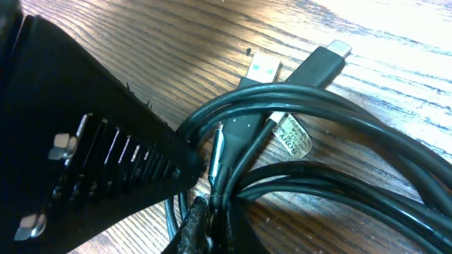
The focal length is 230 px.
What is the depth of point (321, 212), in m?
0.09
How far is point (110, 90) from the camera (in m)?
0.06
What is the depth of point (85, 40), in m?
0.17
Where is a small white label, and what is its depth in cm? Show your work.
Location: (289, 131)
Edges: (280, 121), (307, 153)
Size in the image = sqrt((307 - 280)**2 + (153 - 121)**2) = 42 px
True size ~ 1.7 cm
Distance = focal length * true size / size in the image = 230 * 1.7 / 42 = 9.3 cm
